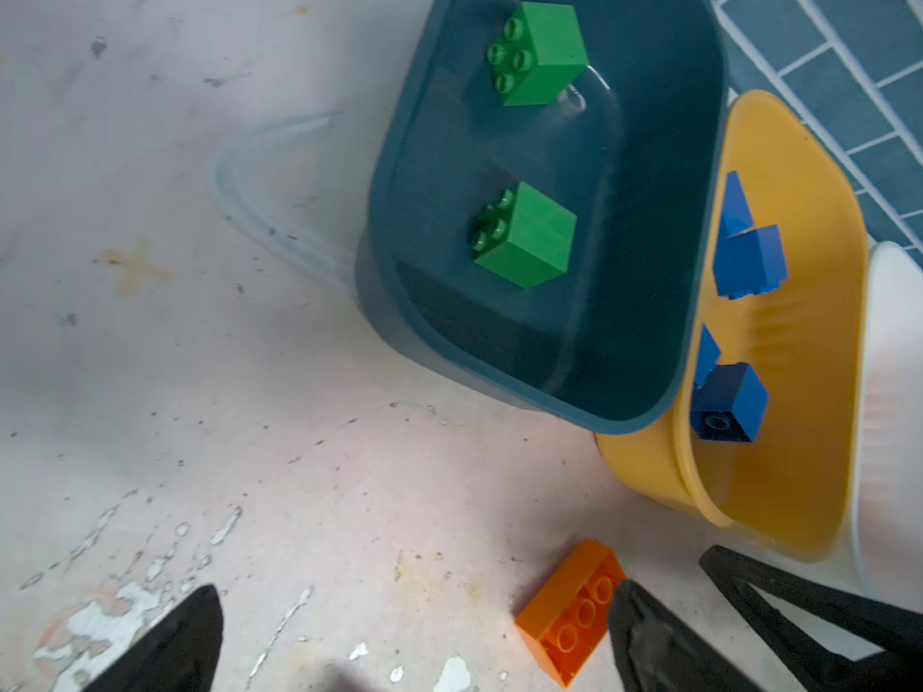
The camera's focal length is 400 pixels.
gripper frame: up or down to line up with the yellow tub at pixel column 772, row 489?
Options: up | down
down
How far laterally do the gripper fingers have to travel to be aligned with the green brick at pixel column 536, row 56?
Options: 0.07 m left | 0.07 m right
0.07 m right
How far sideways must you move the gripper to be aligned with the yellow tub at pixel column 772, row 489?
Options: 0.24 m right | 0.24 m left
0.24 m right
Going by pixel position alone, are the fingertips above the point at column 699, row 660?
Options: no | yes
yes
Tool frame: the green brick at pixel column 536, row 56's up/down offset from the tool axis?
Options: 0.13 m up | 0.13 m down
0.13 m up
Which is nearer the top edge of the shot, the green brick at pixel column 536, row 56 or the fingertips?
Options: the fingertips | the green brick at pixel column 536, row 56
the green brick at pixel column 536, row 56
